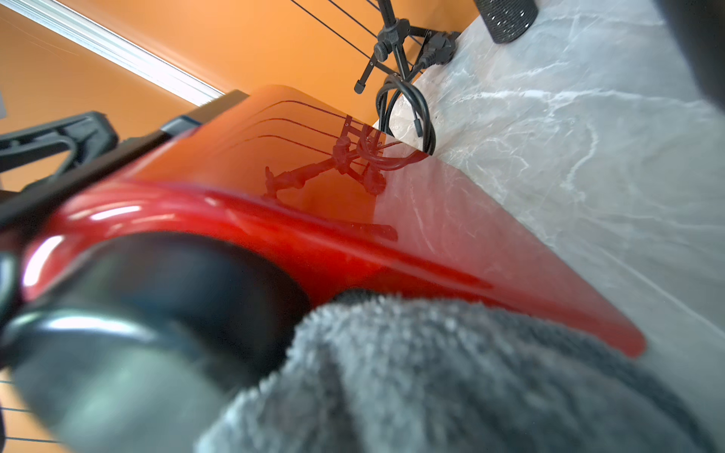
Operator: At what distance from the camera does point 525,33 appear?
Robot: Point 525,33 sits about 24cm away.
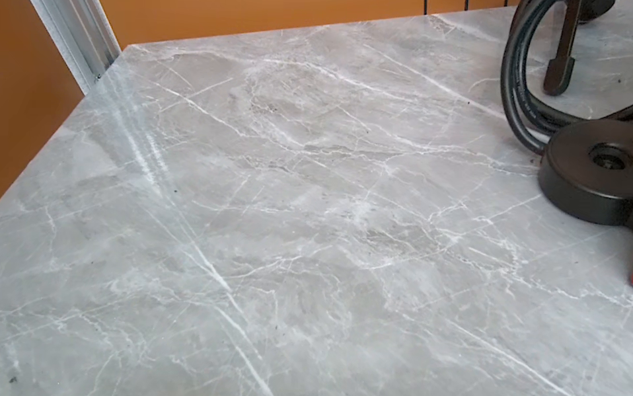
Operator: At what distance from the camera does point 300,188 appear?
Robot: Point 300,188 sits about 27cm away.
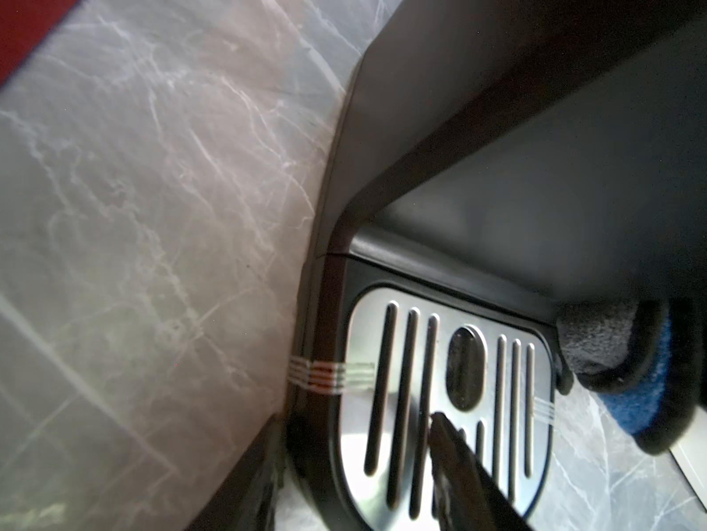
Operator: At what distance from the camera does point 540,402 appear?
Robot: Point 540,402 sits about 14cm away.
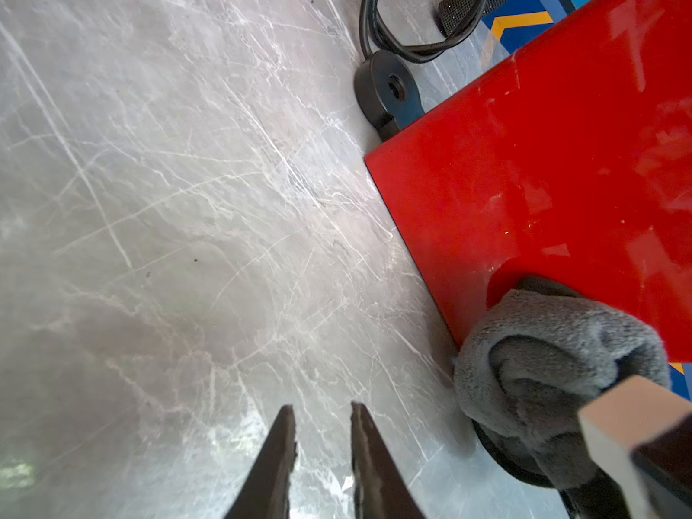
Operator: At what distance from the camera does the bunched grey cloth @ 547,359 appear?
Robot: The bunched grey cloth @ 547,359 sits about 18cm away.
